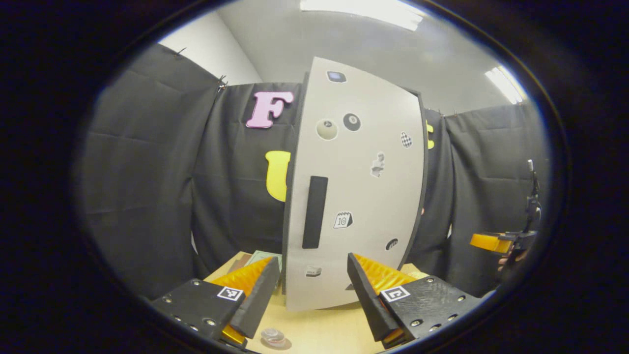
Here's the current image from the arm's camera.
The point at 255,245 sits 87.0 cm from the camera.
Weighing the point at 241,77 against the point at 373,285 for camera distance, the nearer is the point at 373,285.
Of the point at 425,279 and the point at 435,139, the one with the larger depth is the point at 435,139.
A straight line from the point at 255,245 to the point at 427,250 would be 119.8 cm long.
